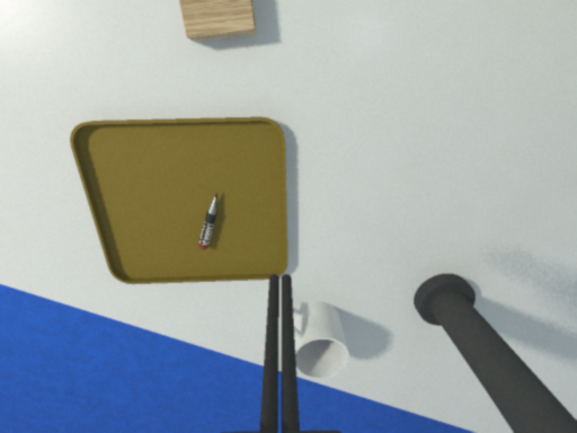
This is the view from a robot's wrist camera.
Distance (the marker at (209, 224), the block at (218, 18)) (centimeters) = 23.5
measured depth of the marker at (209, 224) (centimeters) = 38.6
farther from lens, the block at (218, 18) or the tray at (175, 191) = tray
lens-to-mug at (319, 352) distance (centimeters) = 46.3
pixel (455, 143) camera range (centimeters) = 37.1
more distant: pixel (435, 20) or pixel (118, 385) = pixel (118, 385)
